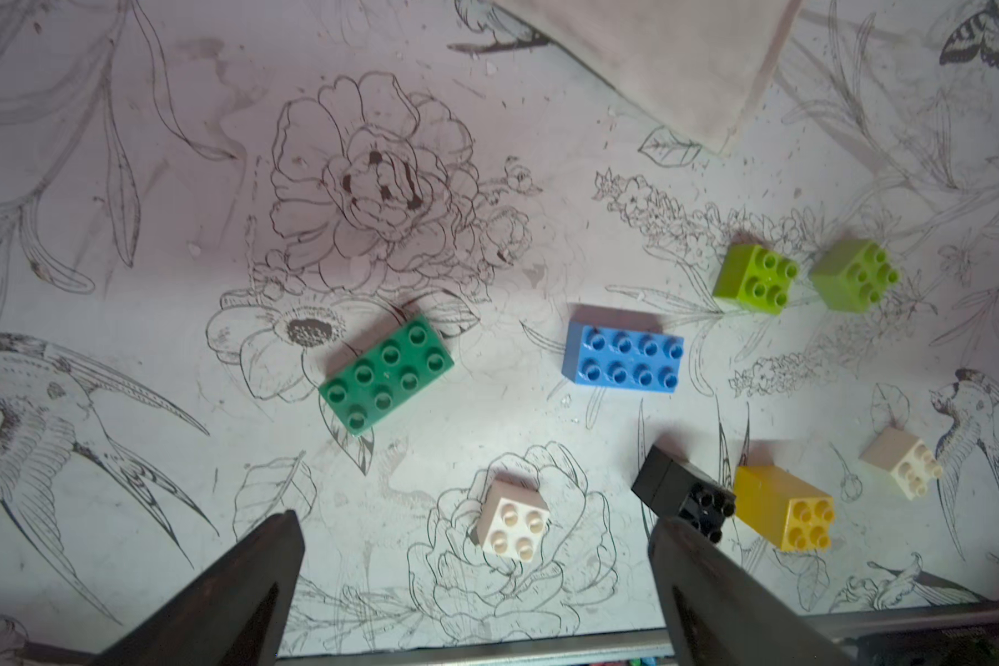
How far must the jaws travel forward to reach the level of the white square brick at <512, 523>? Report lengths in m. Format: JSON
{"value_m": 0.078}

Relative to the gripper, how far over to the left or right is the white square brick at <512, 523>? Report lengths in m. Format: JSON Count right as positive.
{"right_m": 0.019}

